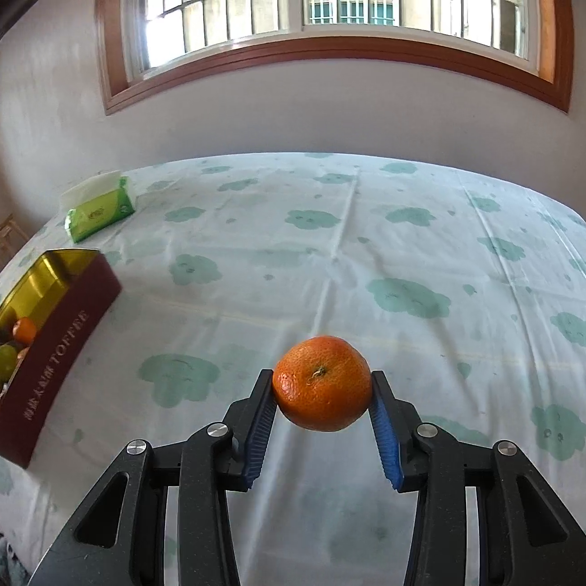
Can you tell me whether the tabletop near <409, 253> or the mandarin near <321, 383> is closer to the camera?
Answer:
The mandarin
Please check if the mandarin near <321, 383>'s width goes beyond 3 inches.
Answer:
No
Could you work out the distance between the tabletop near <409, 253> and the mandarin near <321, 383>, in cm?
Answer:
20.6 centimeters
